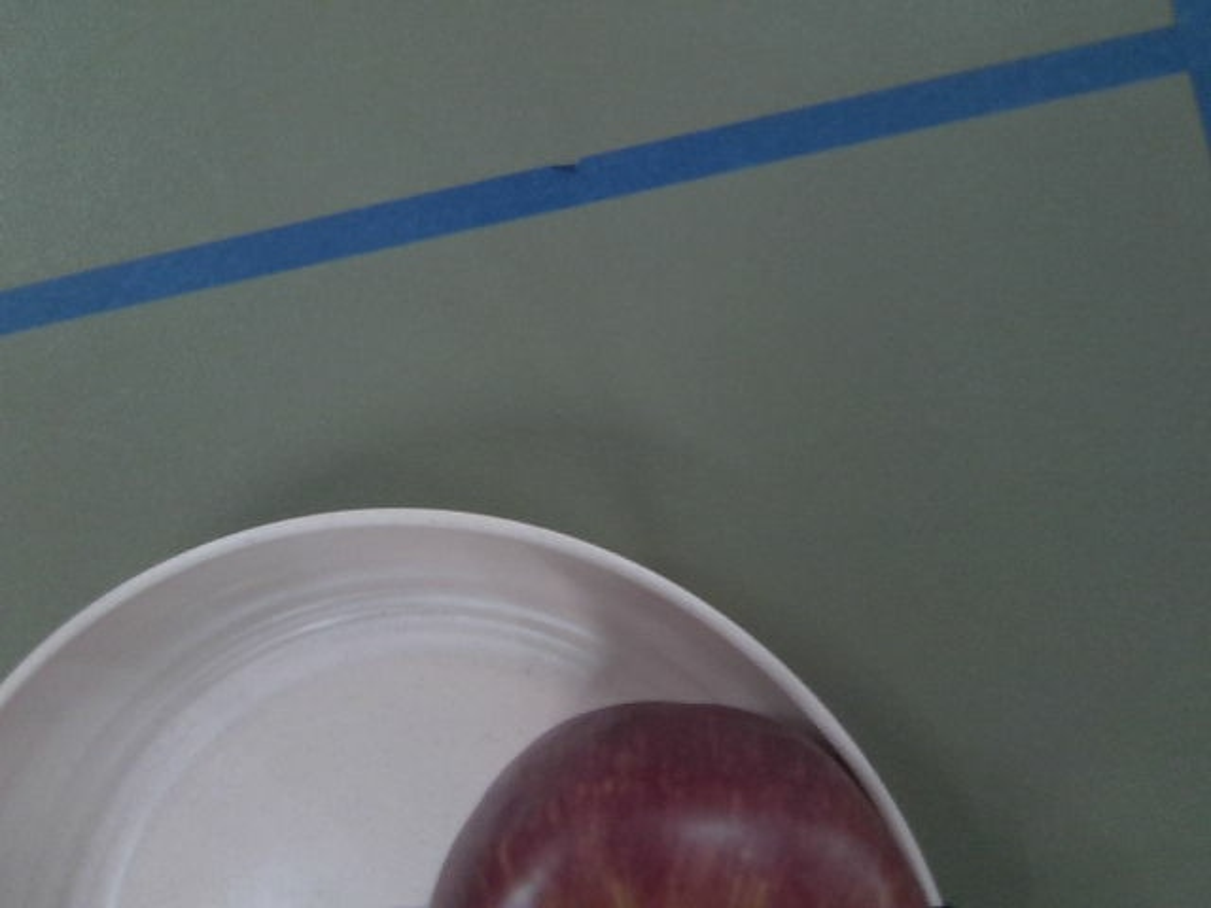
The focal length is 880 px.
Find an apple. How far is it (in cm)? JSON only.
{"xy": [570, 846], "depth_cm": 13.9}
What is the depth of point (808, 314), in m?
0.189
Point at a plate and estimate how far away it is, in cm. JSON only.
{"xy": [271, 727], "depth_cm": 18.5}
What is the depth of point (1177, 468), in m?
0.181
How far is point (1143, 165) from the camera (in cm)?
18.5
